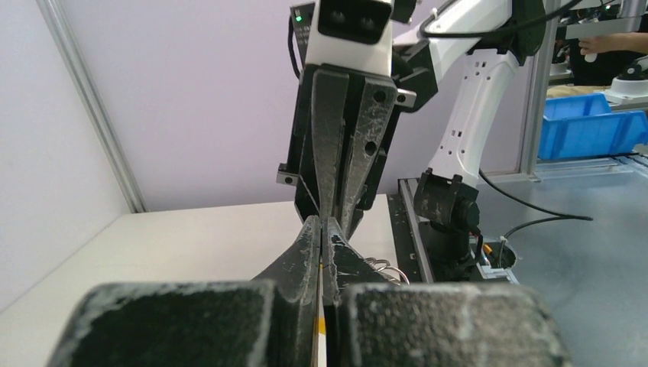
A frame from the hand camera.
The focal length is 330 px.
the blue bin at (592, 126) distance from lens: 77.3 cm.
pixel (556, 260) camera depth: 51.6 cm.
distance from the blue bin at (592, 126) to pixel (183, 106): 98.6 cm.
range to pixel (335, 50): 20.3 cm.
